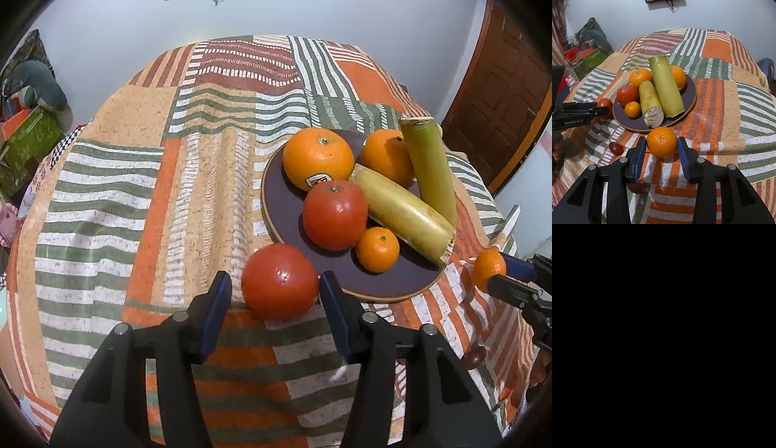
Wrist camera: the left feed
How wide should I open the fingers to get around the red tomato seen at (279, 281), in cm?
roughly 4.3 cm
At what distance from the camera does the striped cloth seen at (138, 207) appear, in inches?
roughly 6.8 in
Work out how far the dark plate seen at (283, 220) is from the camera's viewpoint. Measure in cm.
roughly 15.9 cm
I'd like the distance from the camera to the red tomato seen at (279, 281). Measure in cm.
roughly 10.7 cm
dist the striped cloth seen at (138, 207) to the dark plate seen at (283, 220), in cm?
roughly 13.9 cm
